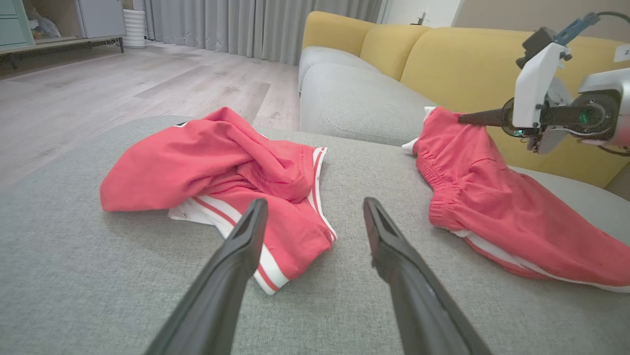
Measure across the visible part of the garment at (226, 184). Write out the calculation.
True size ≈ 17.5 cm
Opposite edges: (141, 141), (334, 240)
Size in the image = √((334 - 141)² + (240 - 141)²) = 217 px
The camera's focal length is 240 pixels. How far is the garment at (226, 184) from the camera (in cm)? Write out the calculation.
Depth = focal length · true size / size in the image = 240 · 17.5 / 217 = 19.4 cm
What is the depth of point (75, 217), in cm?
18.9
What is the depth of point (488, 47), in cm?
86.0
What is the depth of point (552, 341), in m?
0.17
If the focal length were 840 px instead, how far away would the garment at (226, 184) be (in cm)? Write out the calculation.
Depth = focal length · true size / size in the image = 840 · 17.5 / 217 = 67.7 cm
